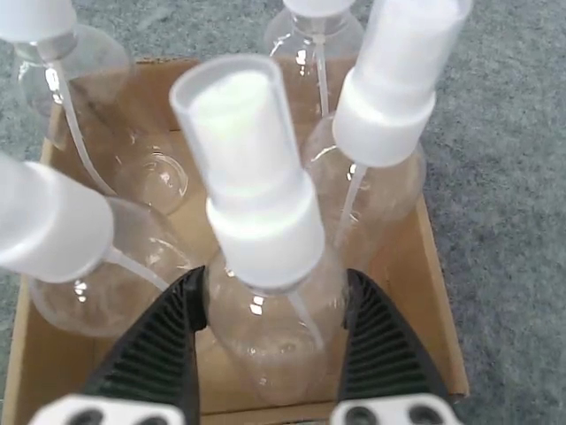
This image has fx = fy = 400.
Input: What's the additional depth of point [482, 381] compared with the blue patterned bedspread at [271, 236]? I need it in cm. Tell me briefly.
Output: I'd need a view that shows the blue patterned bedspread, and this one doesn't.
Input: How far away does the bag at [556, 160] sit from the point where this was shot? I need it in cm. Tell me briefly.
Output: I'd need a view that shows the bag, and this one doesn't.
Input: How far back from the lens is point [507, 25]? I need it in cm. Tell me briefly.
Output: I'd say 29.1 cm.
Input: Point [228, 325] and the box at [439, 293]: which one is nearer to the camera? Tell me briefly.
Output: Point [228, 325], by the look of it.
